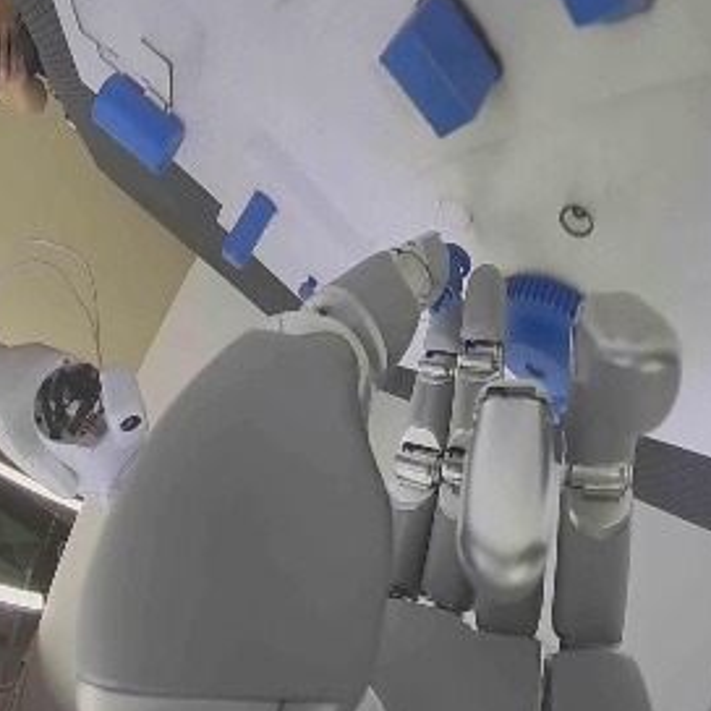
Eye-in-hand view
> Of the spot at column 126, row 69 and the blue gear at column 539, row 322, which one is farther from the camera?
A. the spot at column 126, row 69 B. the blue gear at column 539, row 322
A. the spot at column 126, row 69
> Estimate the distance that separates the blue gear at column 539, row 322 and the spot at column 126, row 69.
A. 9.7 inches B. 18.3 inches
A. 9.7 inches
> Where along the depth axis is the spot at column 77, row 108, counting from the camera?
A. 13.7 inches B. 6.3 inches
A. 13.7 inches
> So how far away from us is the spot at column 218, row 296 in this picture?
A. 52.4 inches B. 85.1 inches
B. 85.1 inches
